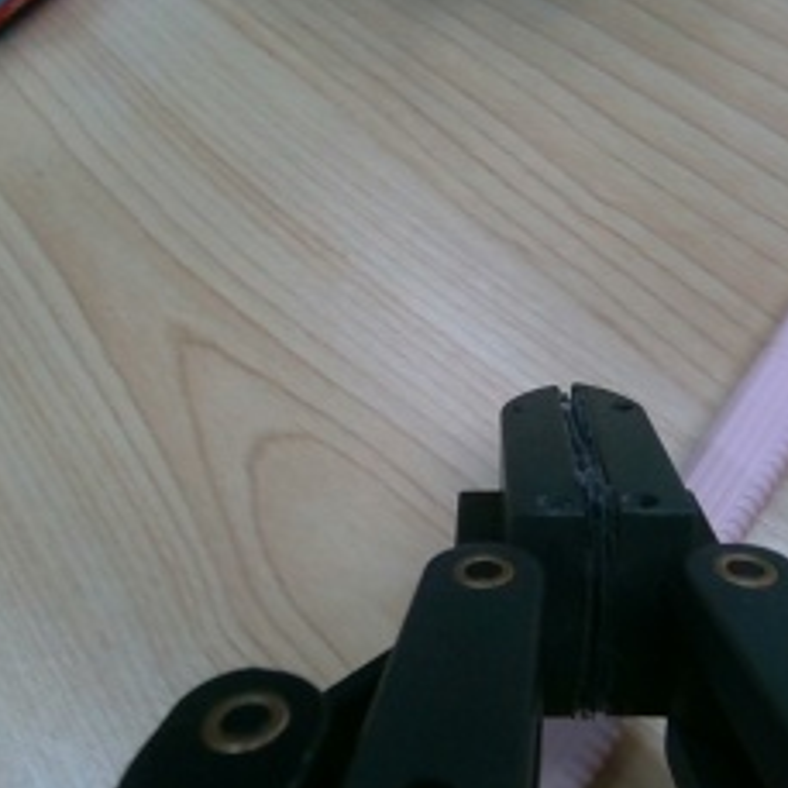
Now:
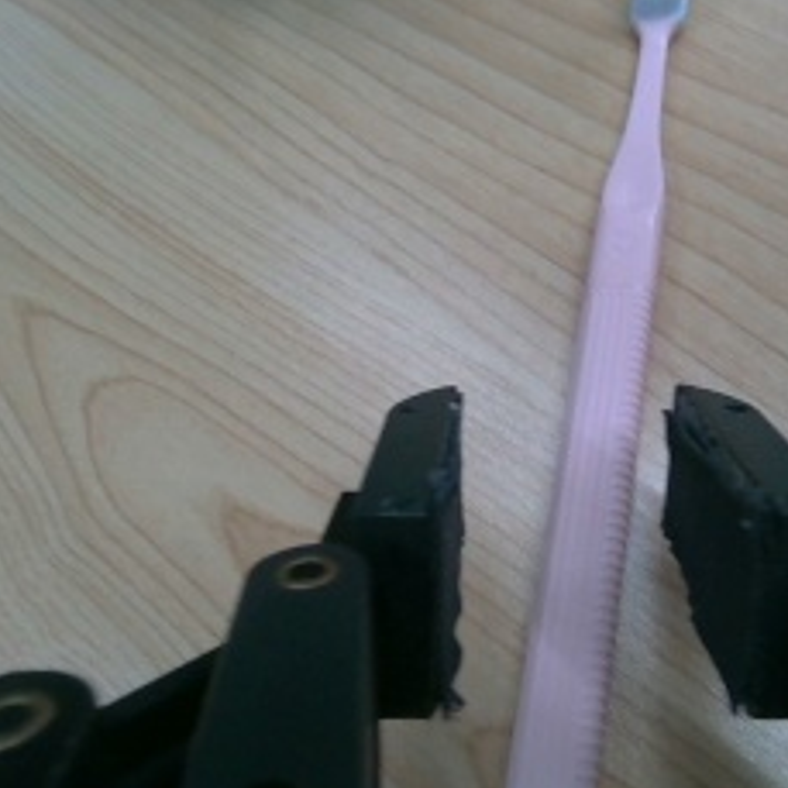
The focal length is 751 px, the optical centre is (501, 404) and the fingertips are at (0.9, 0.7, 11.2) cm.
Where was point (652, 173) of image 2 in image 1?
out of view
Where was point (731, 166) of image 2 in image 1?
out of view
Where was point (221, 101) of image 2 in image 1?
[408, 115]
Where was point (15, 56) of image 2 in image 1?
[173, 43]
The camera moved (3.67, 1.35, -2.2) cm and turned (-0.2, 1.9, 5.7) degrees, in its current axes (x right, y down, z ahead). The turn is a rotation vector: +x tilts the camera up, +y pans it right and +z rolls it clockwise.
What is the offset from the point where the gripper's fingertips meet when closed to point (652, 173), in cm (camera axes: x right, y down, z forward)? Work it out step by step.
Match in image 1: out of view, so can't triangulate
Depth: about 15.0 cm
Right of the camera = (x - centre x) * depth / focal length = (652 - 501) * 15.0 / 751 = 3.0 cm
Down from the camera = (y - centre y) * depth / focal length = (173 - 404) * 15.0 / 751 = -4.6 cm
Offset = (right, down, depth) - fingertips = (3.0, -4.6, 15.0) - (0.9, 0.7, 11.2) = (2.1, -5.3, 3.8) cm
Between the fingers? no
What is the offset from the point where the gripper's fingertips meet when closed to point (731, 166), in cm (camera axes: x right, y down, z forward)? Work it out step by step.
Match in image 1: out of view, so can't triangulate
Depth: about 15.2 cm
Right of the camera = (x - centre x) * depth / focal length = (731 - 501) * 15.2 / 751 = 4.7 cm
Down from the camera = (y - centre y) * depth / focal length = (166 - 404) * 15.2 / 751 = -4.8 cm
Offset = (right, down, depth) - fingertips = (4.7, -4.8, 15.2) - (0.9, 0.7, 11.2) = (3.8, -5.5, 4.0) cm
Between the fingers? no
